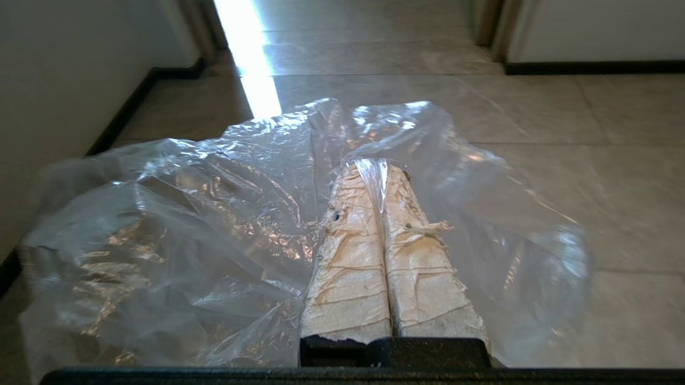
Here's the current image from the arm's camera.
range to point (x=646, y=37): 112.5 cm
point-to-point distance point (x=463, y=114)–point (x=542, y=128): 24.5 cm
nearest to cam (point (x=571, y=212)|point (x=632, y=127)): point (x=571, y=212)
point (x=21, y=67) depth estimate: 88.1 cm
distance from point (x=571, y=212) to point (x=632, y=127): 43.4 cm
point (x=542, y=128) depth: 107.8 cm
